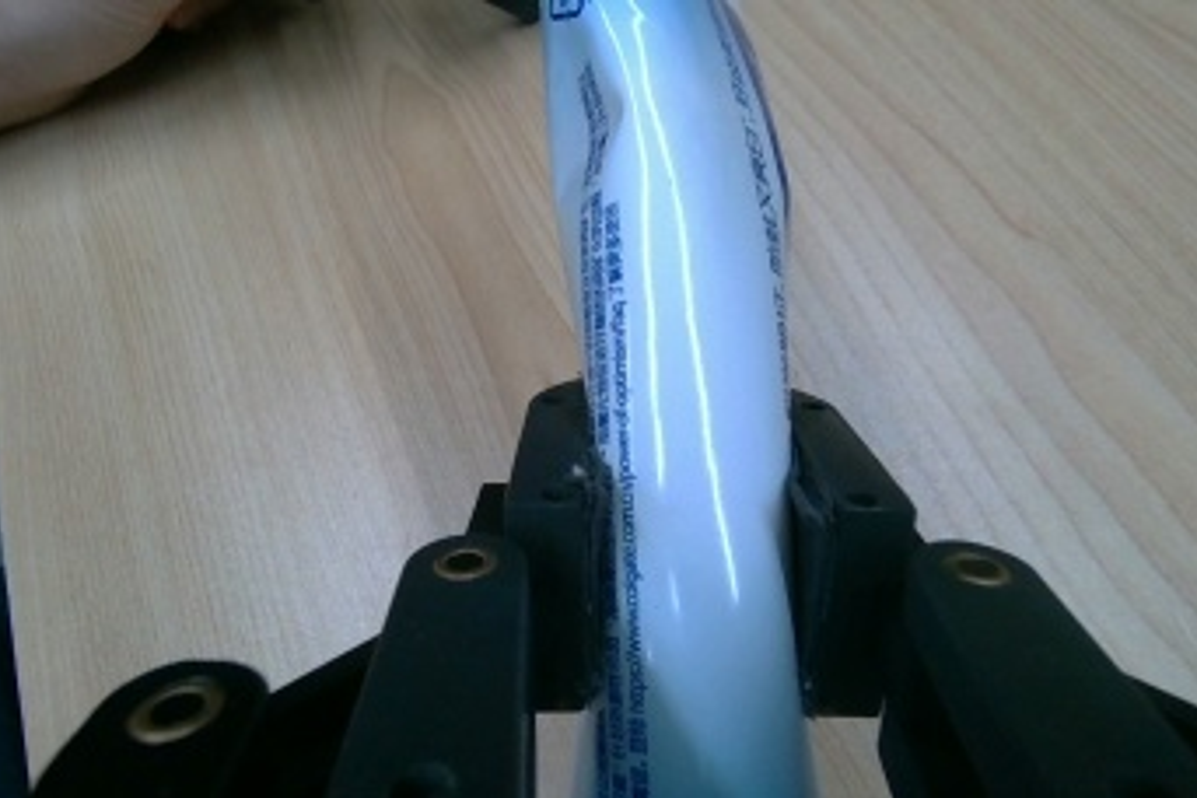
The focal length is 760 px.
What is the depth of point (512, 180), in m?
0.22
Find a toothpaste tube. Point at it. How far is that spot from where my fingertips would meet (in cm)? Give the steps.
Where the fingertips would meet: pixel (674, 478), depth ~ 11.2 cm
Toothpaste tube: pixel (670, 180), depth ~ 8.8 cm
Ahead = object depth - fingertip depth = 8.8 - 11.2 = -2.4 cm
Right of the fingertips ~ -0.2 cm
Down from the fingertips ~ -3.6 cm
Straight-line distance = sqrt(ahead**2 + right**2 + down**2) = sqrt((-2.4)**2 + (-0.2)**2 + (-3.6)**2) = 4.3 cm
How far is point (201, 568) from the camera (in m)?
0.18
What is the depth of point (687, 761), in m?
0.08
